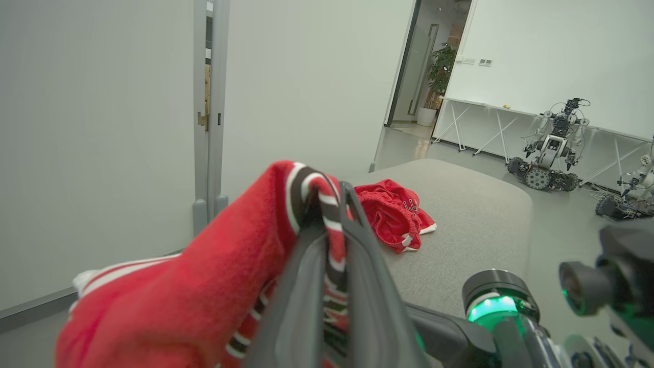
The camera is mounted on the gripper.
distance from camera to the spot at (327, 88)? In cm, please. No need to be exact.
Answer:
~98 cm
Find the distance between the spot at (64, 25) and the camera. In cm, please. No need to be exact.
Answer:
~42 cm
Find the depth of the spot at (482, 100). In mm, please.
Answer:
~3453 mm
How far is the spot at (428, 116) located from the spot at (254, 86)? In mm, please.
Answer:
~4599 mm
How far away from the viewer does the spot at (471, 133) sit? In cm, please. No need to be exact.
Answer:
~369 cm
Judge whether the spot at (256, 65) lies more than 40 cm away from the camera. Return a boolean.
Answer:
True
